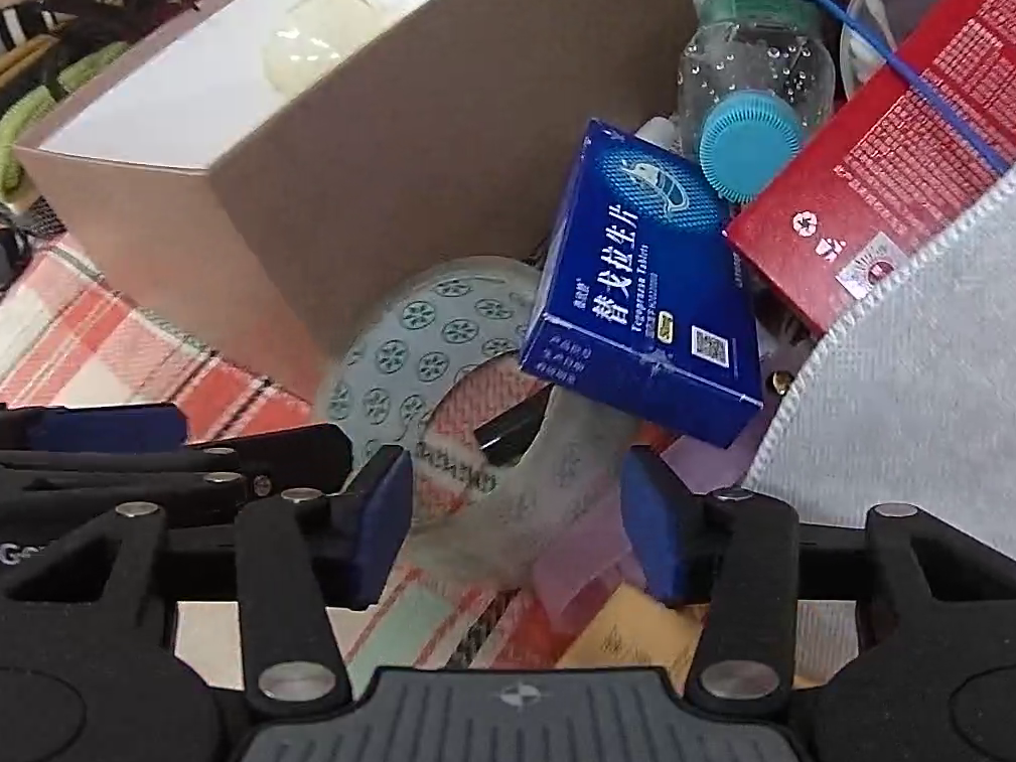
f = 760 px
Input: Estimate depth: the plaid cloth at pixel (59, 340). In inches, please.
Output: About 16.8 inches.
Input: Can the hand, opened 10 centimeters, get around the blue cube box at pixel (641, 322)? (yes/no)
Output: Yes.
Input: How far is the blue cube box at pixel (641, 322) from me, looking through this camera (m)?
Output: 0.172 meters, roughly.
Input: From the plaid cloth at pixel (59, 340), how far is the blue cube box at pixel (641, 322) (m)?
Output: Just about 0.419 meters.
